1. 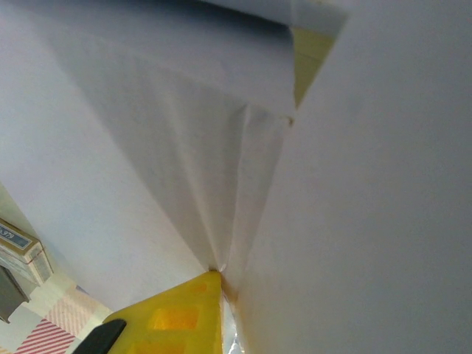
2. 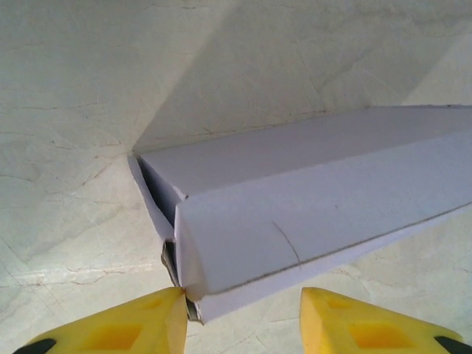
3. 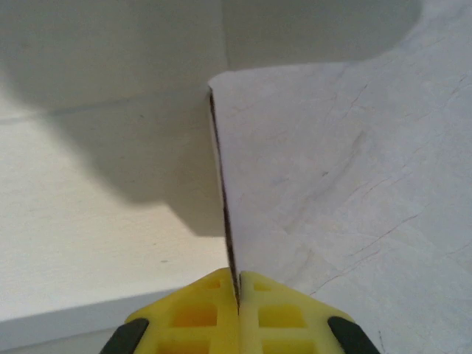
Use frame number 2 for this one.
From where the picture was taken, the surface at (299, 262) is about 8.4 centimetres away.
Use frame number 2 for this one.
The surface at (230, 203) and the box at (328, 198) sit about 3.2 centimetres from each other.
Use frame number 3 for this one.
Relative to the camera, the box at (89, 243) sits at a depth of 19.0 centimetres.
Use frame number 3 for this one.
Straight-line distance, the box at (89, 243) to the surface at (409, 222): 22.1 centimetres.
